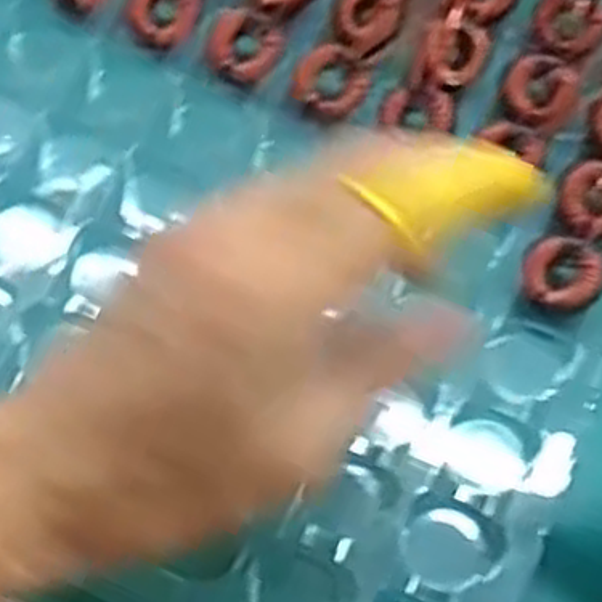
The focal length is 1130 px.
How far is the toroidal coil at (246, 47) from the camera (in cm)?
40.9
